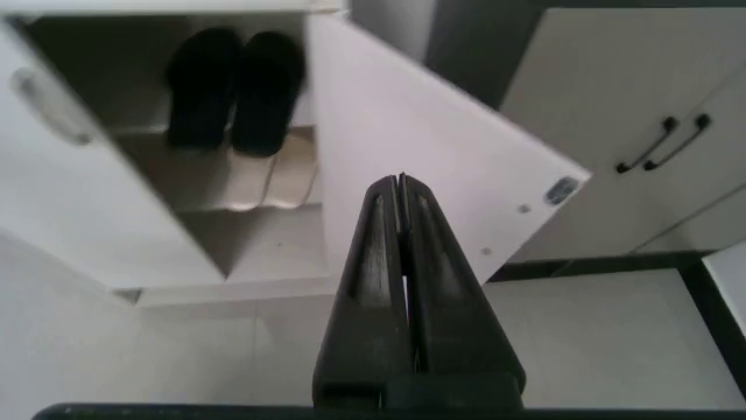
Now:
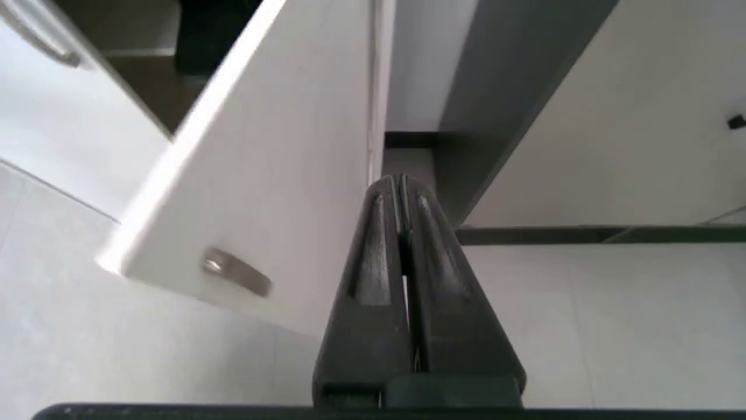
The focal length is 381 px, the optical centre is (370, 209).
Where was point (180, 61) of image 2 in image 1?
[171, 136]
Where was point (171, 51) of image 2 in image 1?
[163, 128]
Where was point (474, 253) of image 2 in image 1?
hidden
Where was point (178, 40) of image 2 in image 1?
[171, 119]
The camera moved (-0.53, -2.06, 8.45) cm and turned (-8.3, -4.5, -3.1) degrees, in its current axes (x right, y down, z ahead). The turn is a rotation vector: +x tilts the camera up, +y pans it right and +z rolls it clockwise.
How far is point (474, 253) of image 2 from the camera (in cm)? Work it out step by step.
In image 1: hidden, so can't triangulate
Depth by eye: about 103.5 cm
